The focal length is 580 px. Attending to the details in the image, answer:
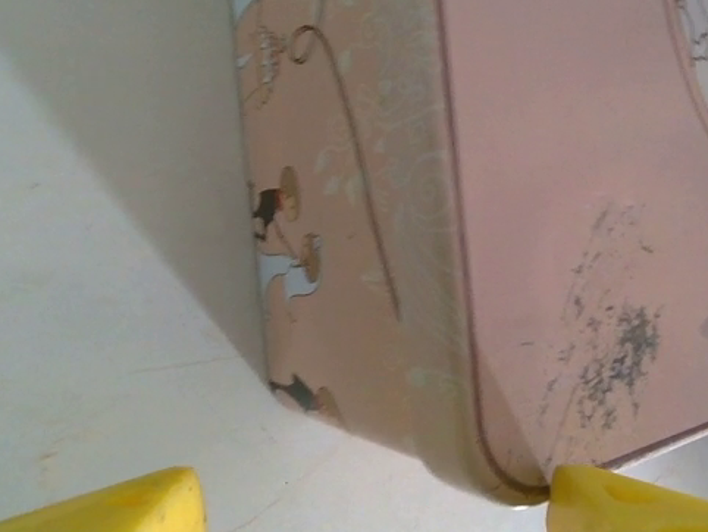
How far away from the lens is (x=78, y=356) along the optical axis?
0.13 meters

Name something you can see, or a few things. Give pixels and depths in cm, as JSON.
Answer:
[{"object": "pink tin", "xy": [585, 150], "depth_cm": 10.2}]

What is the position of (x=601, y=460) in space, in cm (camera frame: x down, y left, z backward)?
(3.4, -4.4, -10.0)

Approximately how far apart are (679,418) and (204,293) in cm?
11.2

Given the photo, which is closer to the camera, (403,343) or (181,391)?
(403,343)

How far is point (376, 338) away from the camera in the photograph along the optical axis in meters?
0.11

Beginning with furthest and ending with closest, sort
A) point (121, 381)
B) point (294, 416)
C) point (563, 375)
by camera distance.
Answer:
1. point (294, 416)
2. point (121, 381)
3. point (563, 375)

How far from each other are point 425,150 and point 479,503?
0.473 ft

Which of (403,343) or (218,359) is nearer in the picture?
(403,343)

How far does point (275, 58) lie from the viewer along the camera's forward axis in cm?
13.5

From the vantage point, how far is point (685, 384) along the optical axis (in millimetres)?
112

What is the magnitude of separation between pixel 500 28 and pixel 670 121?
0.05 m

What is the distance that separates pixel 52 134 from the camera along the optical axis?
0.441 feet

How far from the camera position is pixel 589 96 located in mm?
103

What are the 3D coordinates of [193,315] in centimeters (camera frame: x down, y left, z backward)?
(1.3, 4.1, -14.8)

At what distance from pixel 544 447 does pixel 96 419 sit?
3.98 inches

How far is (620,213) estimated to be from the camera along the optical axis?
10.6 centimetres

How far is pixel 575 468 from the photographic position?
0.280 ft
